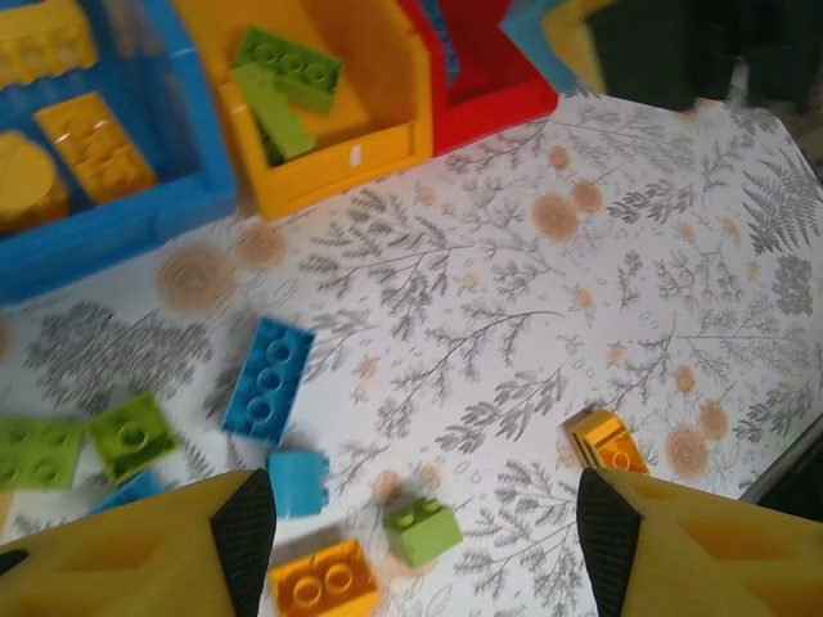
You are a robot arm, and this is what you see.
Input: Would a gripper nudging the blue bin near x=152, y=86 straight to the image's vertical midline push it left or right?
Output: right
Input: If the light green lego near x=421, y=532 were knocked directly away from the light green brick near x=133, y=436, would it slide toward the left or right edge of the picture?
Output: right
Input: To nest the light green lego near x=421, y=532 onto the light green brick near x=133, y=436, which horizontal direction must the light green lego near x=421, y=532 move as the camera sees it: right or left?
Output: left
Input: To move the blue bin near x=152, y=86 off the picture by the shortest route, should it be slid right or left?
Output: left
